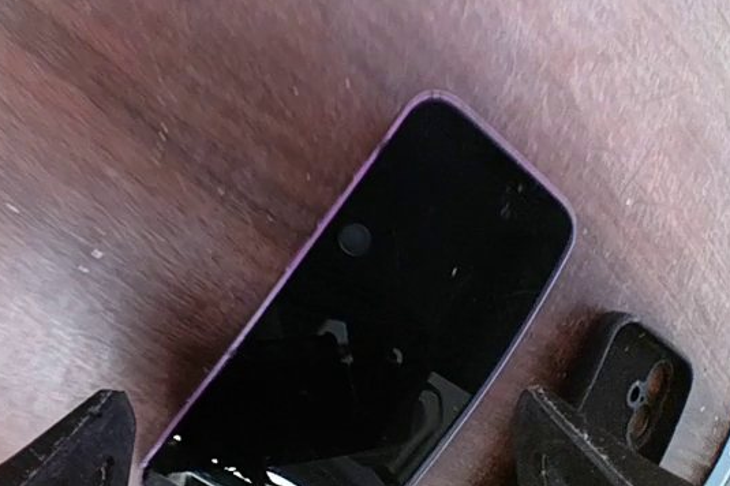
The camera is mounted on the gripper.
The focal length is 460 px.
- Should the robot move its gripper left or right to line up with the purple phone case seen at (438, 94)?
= right
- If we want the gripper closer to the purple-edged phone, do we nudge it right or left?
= right
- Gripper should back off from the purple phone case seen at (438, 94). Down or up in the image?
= down
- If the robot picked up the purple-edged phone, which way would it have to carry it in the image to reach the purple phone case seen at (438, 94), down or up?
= up
